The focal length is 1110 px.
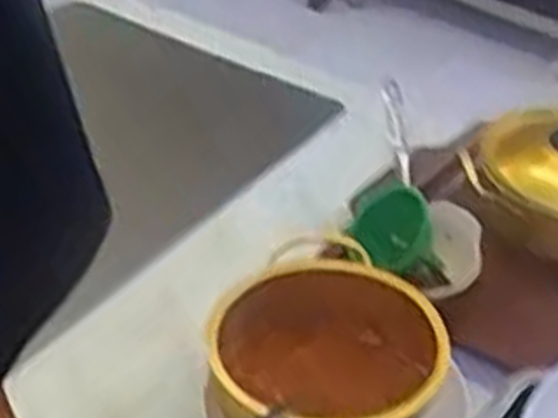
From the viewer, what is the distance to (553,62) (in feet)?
8.399

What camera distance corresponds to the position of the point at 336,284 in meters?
0.893

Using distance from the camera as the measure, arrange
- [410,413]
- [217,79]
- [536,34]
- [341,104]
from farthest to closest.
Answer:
[536,34] > [217,79] > [341,104] > [410,413]

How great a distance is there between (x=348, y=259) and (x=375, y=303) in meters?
0.046

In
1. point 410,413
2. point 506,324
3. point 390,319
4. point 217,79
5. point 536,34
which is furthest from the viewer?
point 536,34

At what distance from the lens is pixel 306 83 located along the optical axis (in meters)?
1.258

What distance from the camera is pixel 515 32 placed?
8.953 feet

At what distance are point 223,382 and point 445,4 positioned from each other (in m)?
2.185

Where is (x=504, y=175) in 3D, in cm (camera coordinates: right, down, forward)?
(20.2, -3.0, 98.6)

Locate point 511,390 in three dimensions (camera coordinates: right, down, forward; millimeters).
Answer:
(176, 139, 835)

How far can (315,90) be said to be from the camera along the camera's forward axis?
4.075ft

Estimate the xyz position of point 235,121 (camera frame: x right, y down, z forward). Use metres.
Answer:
(-0.080, -0.161, 2.072)

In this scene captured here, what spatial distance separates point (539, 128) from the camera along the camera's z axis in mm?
991

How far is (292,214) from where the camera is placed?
3.430ft

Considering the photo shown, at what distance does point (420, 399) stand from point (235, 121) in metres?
1.342

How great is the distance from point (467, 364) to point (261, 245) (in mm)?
224

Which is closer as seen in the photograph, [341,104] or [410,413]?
[410,413]

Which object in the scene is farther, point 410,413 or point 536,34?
point 536,34

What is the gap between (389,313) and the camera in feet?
2.828

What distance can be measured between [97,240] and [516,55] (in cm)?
236.5

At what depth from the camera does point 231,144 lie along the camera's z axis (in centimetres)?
207.6

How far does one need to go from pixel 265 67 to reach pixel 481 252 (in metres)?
0.432
